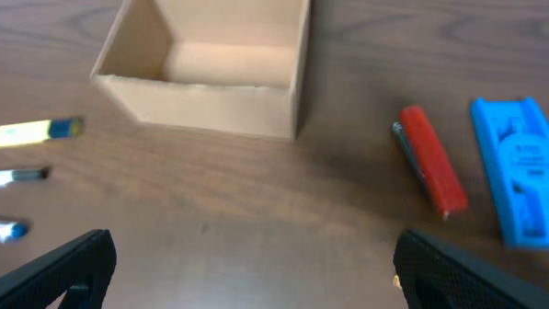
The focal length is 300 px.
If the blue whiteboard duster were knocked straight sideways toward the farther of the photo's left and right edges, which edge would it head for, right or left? left
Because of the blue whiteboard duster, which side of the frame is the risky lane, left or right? right
